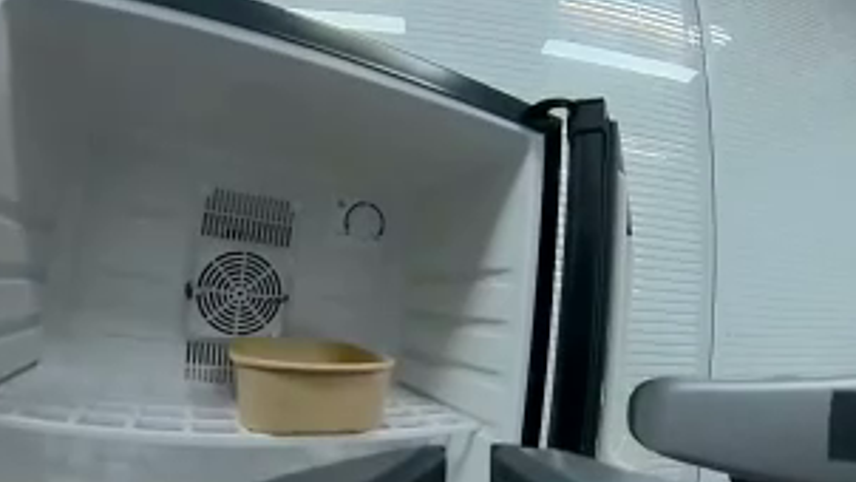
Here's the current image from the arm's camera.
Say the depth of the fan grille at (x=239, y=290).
Around 37.9 cm.

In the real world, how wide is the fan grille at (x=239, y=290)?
Around 8.5 cm.

